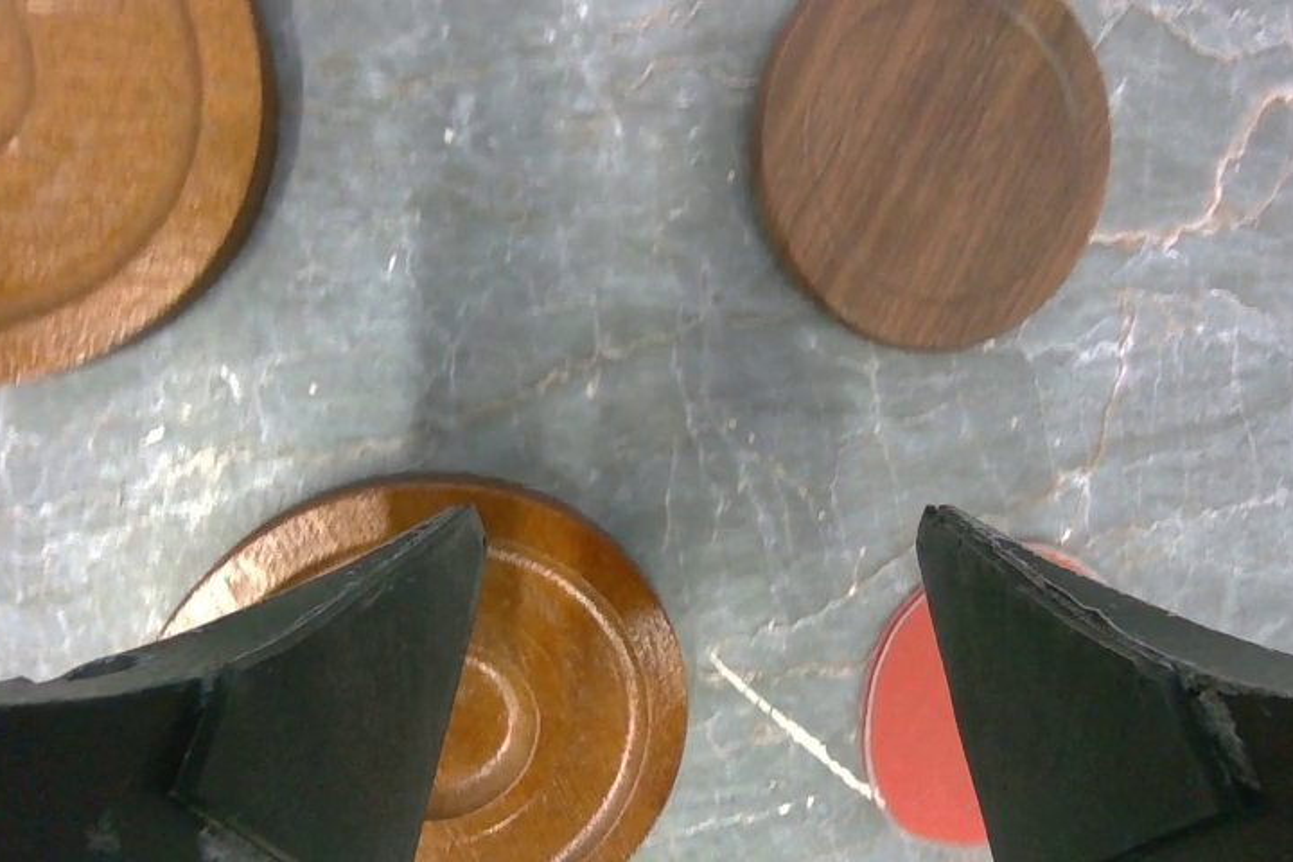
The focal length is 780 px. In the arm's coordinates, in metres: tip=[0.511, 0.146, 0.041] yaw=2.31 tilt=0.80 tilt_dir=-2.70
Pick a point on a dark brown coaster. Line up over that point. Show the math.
Dark brown coaster: at (931, 139)
Where the gripper would land: (665, 492)
Offset right in the image ≈ 0.059 m
Offset up in the image ≈ 0.079 m
Image right, in the arm's axes = (cos(yaw), sin(yaw)) = (cos(2.31), sin(2.31)) = (-0.674, 0.739)
Image up, in the arm's axes = (-sin(yaw), cos(yaw)) = (-0.739, -0.674)
Move = offset right × image right + offset up × image up = 0.059 × (-0.674, 0.739) + 0.079 × (-0.739, -0.674) = (-0.098, -0.010) m
New position = tip + move = (0.511, 0.146) + (-0.098, -0.010) = (0.413, 0.136) m
Distance to move = √((-0.098)² + (-0.010)²) = 0.099 m
Lined up already (within 0.02 m)? 0.099 ≥ 0.02, so no
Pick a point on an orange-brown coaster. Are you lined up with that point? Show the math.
Orange-brown coaster: at (566, 737)
Where the gripper would land: (665, 492)
Offset right in the image ≈ -0.024 m
Offset up in the image ≈ -0.050 m
Image right, in the arm's axes = (cos(yaw), sin(yaw)) = (cos(2.31), sin(2.31)) = (-0.674, 0.739)
Image up, in the arm's axes = (-sin(yaw), cos(yaw)) = (-0.739, -0.674)
Move = offset right × image right + offset up × image up = -0.024 × (-0.674, 0.739) + (-0.050) × (-0.739, -0.674) = (0.053, 0.016) m
New position = tip + move = (0.511, 0.146) + (0.053, 0.016) = (0.564, 0.162) m
Distance to move = √(0.053² + 0.016²) = 0.055 m
Lined up (within 0.02 m)? 0.055 ≥ 0.02, so no
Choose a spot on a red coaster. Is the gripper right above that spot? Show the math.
Red coaster: at (909, 735)
Where the gripper would land: (665, 492)
Offset right in the image ≈ 0.066 m
Offset up in the image ≈ -0.070 m
Image right, in the arm's axes = (cos(yaw), sin(yaw)) = (cos(2.31), sin(2.31)) = (-0.674, 0.739)
Image up, in the arm's axes = (-sin(yaw), cos(yaw)) = (-0.739, -0.674)
Move = offset right × image right + offset up × image up = 0.066 × (-0.674, 0.739) + (-0.070) × (-0.739, -0.674) = (0.007, 0.096) m
New position = tip + move = (0.511, 0.146) + (0.007, 0.096) = (0.518, 0.242) m
Distance to move = √(0.007² + 0.096²) = 0.096 m
Lined up (within 0.02 m)? 0.096 ≥ 0.02, so no
